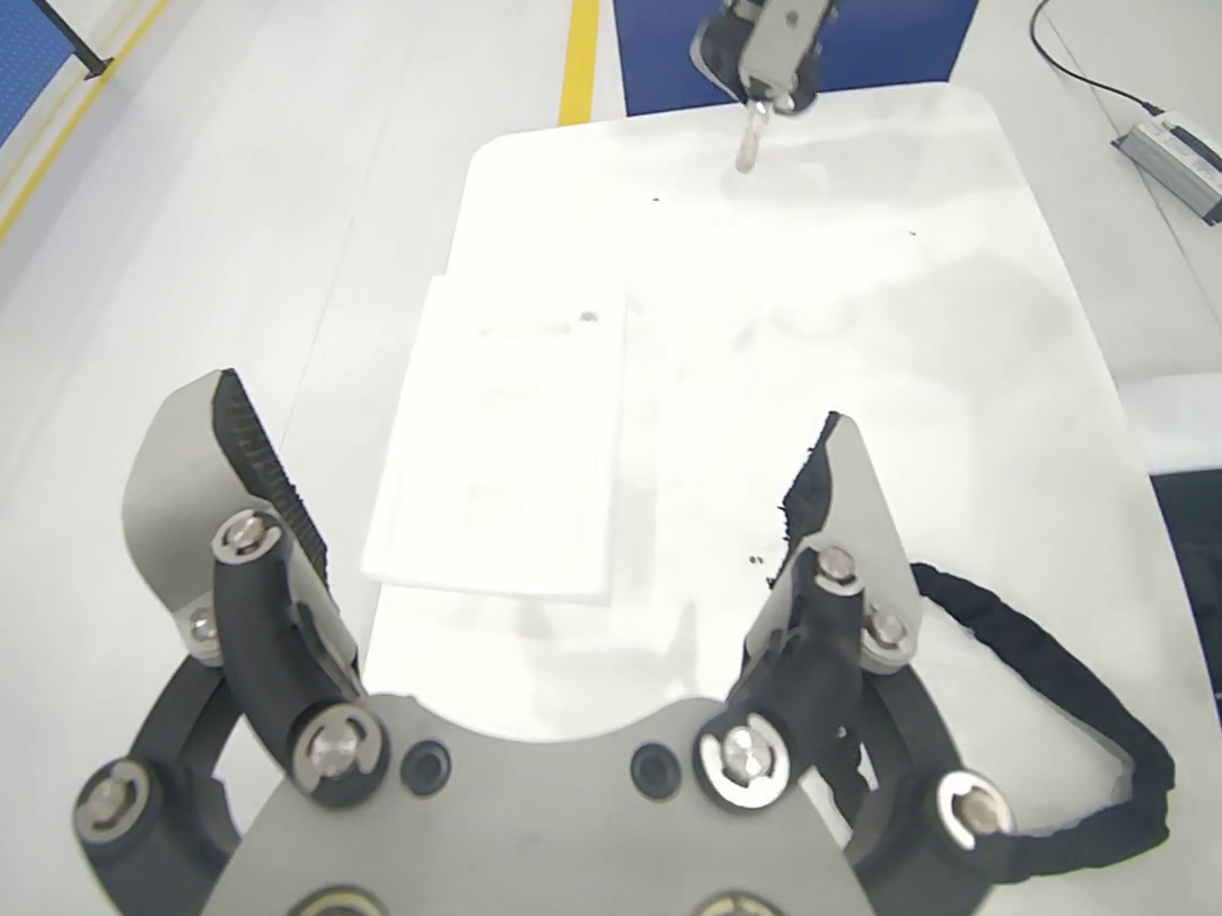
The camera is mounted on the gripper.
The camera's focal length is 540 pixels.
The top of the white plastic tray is 1.7 inches above the tabletop.
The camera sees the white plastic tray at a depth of 17.8 inches.
